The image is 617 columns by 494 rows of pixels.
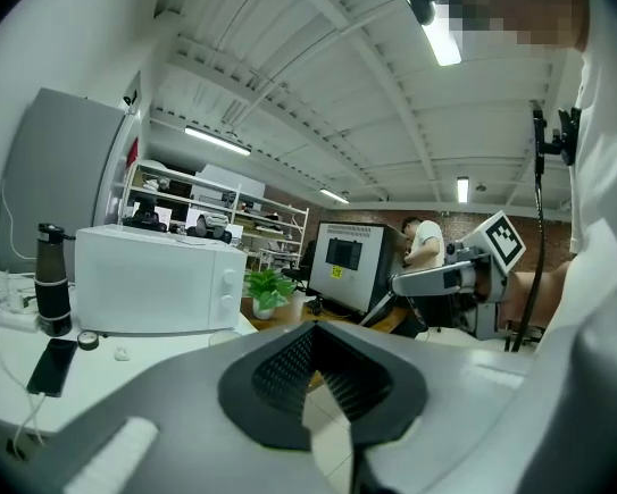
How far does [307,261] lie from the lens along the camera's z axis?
3600 millimetres

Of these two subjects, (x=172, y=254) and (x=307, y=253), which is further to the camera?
(x=307, y=253)

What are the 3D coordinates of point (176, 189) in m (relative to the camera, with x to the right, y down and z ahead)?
(-3.627, -1.575, 3.901)

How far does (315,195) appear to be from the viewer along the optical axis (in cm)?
513.7

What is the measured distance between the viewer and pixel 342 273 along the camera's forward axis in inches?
33.83

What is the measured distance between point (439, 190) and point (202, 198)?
19.370 ft

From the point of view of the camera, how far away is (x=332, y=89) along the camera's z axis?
1609 millimetres

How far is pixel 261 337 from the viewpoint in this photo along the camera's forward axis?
82 mm

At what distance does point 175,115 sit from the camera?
7.159 ft

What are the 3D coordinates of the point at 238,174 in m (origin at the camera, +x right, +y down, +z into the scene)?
(-1.901, -1.956, 4.217)

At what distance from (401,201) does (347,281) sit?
463.2cm

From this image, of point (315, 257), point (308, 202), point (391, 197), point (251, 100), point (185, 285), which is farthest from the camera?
point (308, 202)

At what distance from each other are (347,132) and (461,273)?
2.978m

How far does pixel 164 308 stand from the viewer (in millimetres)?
353

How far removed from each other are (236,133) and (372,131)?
247.9cm

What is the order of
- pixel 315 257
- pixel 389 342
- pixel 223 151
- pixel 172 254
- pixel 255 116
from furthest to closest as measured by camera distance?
pixel 223 151
pixel 255 116
pixel 315 257
pixel 172 254
pixel 389 342

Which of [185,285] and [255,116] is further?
[255,116]

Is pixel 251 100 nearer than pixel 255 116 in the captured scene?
Yes

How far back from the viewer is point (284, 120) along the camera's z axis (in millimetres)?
2165

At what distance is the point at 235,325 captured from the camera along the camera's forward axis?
49.9 cm

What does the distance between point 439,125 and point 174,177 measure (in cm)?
450.1

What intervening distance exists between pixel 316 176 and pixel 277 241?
2093mm

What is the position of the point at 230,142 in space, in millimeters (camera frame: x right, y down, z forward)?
(-1341, -1780, 2500)
